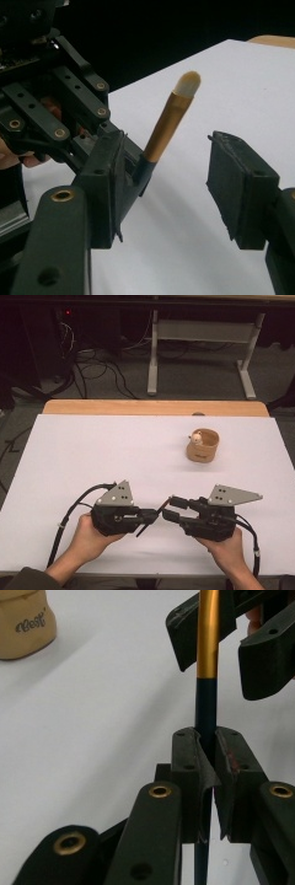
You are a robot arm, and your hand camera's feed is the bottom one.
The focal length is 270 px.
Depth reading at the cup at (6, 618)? Somewhere near 26.6 cm.
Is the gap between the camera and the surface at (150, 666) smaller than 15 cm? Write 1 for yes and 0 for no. 0
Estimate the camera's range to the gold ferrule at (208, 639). It's about 8.2 cm away.
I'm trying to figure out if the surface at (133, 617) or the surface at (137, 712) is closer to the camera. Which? The surface at (137, 712), it seems.
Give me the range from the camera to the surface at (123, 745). 23.3 cm.
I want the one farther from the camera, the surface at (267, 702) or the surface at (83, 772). That would be the surface at (267, 702).
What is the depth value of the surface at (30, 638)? About 29.1 cm.
